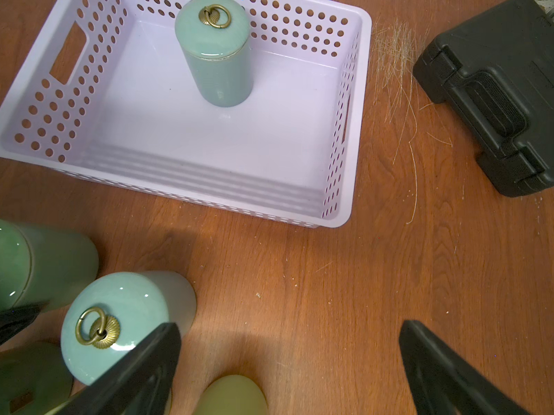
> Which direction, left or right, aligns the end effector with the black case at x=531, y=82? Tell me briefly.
My answer: right.
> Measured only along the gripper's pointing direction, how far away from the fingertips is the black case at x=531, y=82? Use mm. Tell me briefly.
273 mm in the pointing direction.
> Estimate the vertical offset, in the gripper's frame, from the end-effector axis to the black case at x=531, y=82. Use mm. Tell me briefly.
Approximately 85 mm up.
